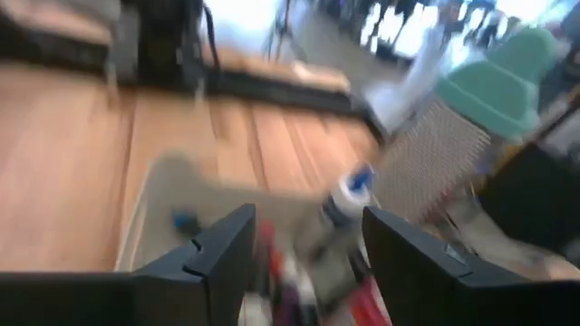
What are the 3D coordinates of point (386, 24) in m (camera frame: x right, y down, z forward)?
(1.375, -1.948, 4.071)

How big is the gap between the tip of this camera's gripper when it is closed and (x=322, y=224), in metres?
0.148

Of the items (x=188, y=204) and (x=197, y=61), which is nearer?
(x=188, y=204)

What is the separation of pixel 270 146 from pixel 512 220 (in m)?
2.282

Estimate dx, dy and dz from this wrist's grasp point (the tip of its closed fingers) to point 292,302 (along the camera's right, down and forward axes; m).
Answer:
(-0.007, 0.094, 0.131)

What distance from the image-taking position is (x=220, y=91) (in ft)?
1.439

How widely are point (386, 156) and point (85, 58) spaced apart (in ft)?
1.250

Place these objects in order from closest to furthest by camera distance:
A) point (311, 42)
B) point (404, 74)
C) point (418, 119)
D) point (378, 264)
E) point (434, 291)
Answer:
point (434, 291) → point (378, 264) → point (418, 119) → point (311, 42) → point (404, 74)

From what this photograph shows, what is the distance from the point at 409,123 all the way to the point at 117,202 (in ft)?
0.911

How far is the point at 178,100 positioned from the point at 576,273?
0.455 meters

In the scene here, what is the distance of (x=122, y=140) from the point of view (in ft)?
1.049

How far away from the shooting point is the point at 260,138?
0.412 metres

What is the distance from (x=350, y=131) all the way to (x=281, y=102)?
0.132 m

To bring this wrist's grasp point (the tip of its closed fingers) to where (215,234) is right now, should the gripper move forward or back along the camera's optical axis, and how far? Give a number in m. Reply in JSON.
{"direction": "back", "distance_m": 0.031}

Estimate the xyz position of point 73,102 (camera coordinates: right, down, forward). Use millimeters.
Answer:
(-244, -71, 333)

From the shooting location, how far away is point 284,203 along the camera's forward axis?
27.4 cm

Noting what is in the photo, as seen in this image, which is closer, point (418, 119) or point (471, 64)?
point (471, 64)

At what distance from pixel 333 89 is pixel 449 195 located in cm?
36.7

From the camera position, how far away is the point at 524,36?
0.204 metres

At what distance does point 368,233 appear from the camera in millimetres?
100

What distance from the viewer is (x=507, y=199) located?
6.644 feet

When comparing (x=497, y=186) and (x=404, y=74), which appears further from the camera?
(x=404, y=74)

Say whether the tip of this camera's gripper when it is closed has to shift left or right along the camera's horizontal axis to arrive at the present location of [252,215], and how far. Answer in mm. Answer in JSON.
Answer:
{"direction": "left", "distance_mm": 22}

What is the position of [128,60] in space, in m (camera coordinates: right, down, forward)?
(-0.210, -0.138, 0.385)

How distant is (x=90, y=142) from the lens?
0.302 meters

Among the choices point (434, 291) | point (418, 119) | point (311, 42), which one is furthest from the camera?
point (311, 42)

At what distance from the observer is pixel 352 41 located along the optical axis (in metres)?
4.173
